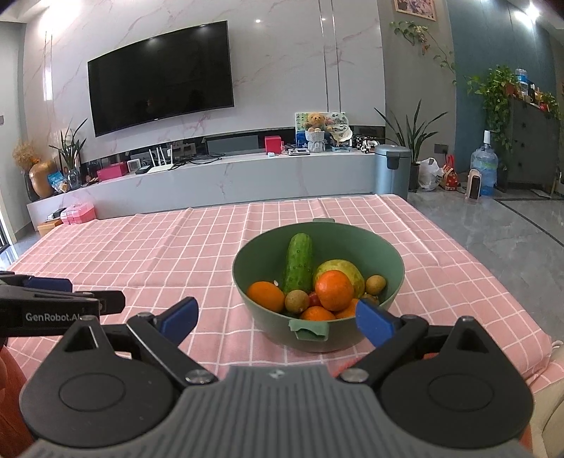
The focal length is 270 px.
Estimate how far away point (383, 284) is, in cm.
30.4
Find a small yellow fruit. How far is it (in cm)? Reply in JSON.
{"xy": [296, 302], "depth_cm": 27.4}
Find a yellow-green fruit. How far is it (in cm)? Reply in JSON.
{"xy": [376, 282], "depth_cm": 30.3}
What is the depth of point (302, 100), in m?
1.82
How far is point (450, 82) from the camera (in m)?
1.68
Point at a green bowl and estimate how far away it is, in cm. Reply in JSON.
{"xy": [261, 261], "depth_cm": 35.6}
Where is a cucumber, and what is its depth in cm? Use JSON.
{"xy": [298, 272], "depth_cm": 31.8}
